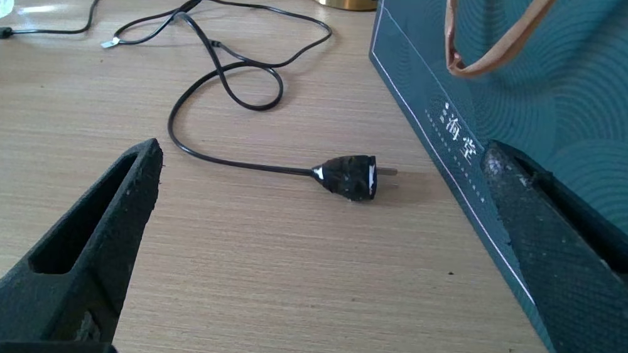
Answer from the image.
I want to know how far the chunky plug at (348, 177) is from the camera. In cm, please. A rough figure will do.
Estimated at 28 centimeters.
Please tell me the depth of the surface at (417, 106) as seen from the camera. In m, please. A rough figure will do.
Looks like 0.32 meters.
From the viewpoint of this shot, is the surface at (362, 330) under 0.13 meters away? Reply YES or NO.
NO.
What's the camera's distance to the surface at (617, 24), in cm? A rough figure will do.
Estimated at 16 centimeters.
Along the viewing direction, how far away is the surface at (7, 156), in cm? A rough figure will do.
That's 30 centimeters.
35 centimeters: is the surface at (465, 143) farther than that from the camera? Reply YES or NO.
NO.
